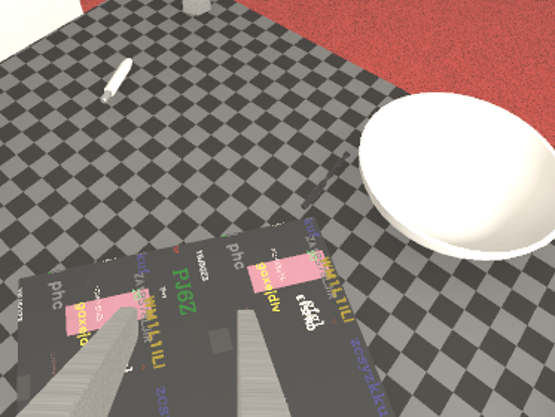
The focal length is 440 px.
Q1. What's the as-the-crow-flies distance from the book near x=195, y=356 to the nut near x=195, y=5?
(A) 0.310 m
(B) 0.183 m
(C) 0.109 m
A1. A

Q2. is the nut near x=195, y=5 behind the book near x=195, y=356 depth-wise
(A) No
(B) Yes
A2. B

Q3. In this picture, how far from the camera is the plug near x=116, y=79?
(A) 0.599 m
(B) 0.104 m
(C) 0.186 m
(D) 0.334 m
A3. D

